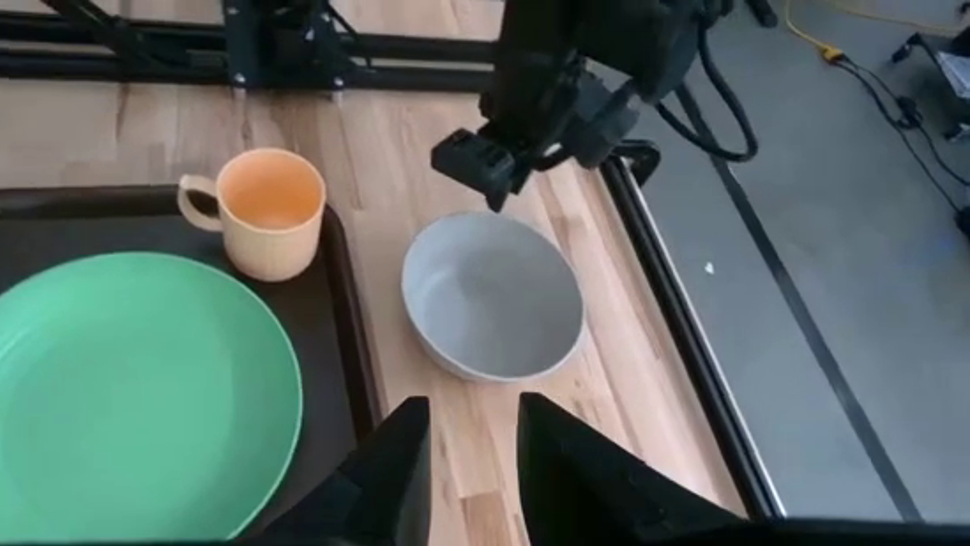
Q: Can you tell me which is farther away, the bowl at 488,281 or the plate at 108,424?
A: bowl
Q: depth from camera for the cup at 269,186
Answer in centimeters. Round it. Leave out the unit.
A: 50
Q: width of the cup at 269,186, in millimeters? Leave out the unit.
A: 101
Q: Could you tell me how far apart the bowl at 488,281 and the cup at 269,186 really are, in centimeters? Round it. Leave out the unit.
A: 23
